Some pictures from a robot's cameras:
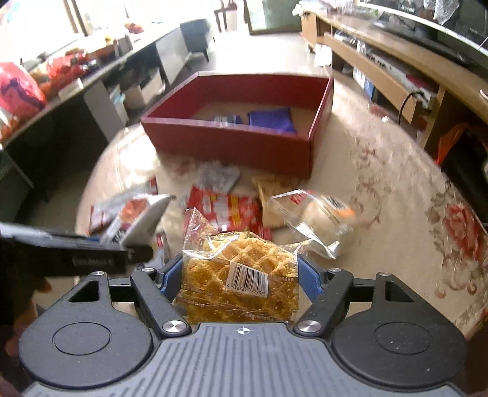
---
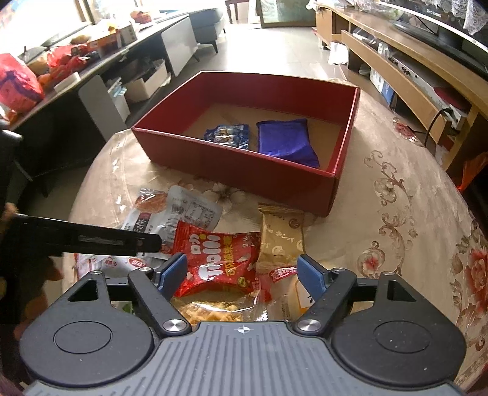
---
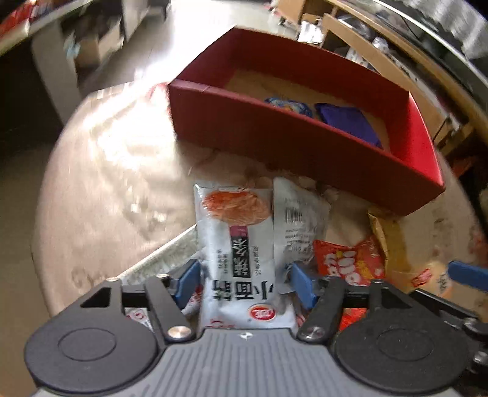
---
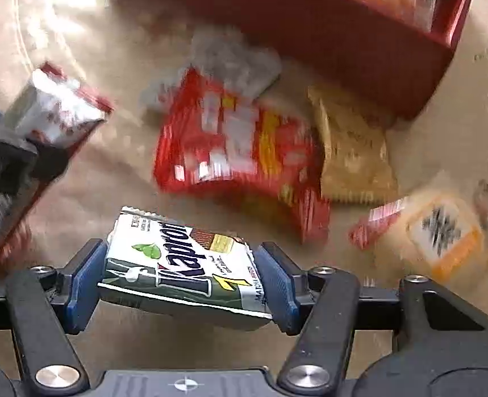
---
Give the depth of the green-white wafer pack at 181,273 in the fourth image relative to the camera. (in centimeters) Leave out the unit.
12.4
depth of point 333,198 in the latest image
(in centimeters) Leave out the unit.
22.4
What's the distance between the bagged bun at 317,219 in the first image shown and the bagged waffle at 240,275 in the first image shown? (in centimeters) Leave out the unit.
8.9
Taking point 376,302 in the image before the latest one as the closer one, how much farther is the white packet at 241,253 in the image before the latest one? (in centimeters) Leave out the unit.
7.7
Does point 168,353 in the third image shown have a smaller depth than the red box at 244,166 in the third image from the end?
yes
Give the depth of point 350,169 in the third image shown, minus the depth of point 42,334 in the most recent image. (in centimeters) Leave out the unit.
13.0
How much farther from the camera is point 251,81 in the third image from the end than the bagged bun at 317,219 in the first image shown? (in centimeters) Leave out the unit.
15.9
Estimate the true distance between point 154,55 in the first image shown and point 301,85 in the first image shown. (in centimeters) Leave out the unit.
97.9
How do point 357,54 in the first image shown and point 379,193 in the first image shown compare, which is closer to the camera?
point 379,193 in the first image shown
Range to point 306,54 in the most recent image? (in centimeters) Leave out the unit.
26.6
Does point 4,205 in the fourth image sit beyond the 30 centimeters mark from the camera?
no
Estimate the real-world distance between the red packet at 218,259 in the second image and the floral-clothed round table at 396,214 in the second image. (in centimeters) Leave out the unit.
20.7
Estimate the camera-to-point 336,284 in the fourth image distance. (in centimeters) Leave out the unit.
9.5
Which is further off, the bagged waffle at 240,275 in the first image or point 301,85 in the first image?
point 301,85 in the first image
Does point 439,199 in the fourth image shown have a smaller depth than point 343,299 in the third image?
no
